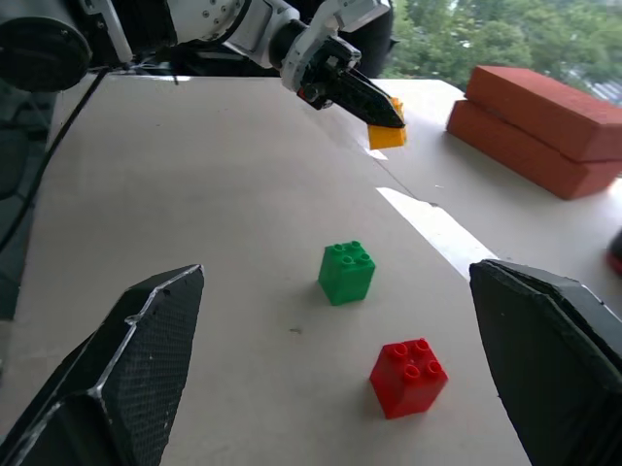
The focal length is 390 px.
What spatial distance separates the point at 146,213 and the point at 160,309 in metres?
0.310

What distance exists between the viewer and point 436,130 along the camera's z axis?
612 mm

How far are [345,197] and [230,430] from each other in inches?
10.60

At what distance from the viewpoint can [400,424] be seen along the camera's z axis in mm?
229

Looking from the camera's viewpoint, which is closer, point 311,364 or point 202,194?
point 311,364

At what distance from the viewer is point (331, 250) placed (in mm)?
293

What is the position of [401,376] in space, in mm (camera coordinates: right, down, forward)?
(56, 82, 217)

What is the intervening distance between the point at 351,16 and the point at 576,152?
13.31 inches

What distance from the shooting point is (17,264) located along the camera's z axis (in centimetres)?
29.3

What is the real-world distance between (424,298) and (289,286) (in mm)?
113

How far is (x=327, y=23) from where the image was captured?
0.334m

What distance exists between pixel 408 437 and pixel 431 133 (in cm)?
48.7

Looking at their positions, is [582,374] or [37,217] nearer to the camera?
[582,374]

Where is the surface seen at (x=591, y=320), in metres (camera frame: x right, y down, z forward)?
(0.049, 0.015, 0.064)

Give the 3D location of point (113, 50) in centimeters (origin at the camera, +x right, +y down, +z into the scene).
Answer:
(-14.7, -14.1, 29.0)

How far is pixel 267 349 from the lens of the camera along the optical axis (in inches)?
10.24

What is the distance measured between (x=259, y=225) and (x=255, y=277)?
67 millimetres

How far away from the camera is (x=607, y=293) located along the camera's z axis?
1.135ft

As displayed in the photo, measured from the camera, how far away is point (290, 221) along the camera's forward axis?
0.374m

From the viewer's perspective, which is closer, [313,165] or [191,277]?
[191,277]

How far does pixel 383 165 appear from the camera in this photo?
1.618 ft

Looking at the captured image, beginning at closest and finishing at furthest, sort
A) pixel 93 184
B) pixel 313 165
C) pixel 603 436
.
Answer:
pixel 603 436, pixel 93 184, pixel 313 165

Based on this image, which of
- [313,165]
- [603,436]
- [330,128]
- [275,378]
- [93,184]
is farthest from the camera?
[330,128]
